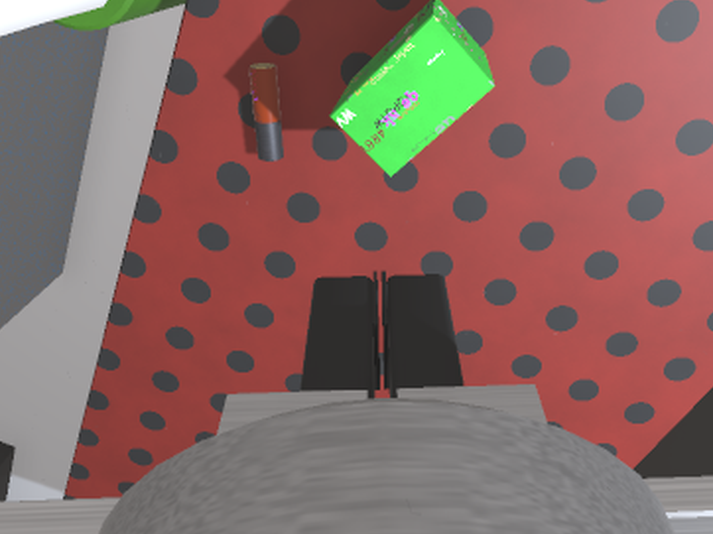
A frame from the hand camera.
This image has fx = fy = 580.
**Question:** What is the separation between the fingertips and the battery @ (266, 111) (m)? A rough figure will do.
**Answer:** Estimated at 0.30 m.

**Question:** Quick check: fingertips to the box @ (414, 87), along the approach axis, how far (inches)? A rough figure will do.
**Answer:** 8 in along the approach axis.

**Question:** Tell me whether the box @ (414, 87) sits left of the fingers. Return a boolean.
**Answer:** false

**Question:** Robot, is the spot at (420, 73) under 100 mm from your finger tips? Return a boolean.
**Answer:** false

